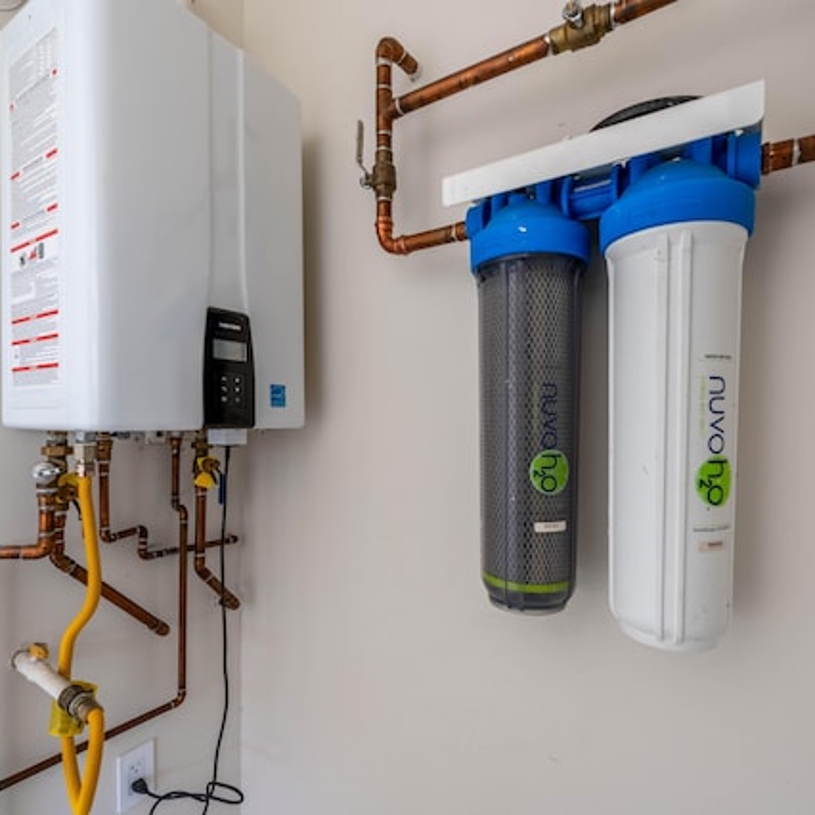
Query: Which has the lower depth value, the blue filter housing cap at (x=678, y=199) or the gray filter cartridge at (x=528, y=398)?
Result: blue filter housing cap
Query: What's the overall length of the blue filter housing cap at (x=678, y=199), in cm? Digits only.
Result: 17.6
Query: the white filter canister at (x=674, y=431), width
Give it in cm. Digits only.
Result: 14.5
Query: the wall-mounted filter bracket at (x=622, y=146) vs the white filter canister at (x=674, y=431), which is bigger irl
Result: white filter canister
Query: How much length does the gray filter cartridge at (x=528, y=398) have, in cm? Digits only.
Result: 56.4
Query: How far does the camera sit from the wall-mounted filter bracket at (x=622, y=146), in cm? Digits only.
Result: 74.7
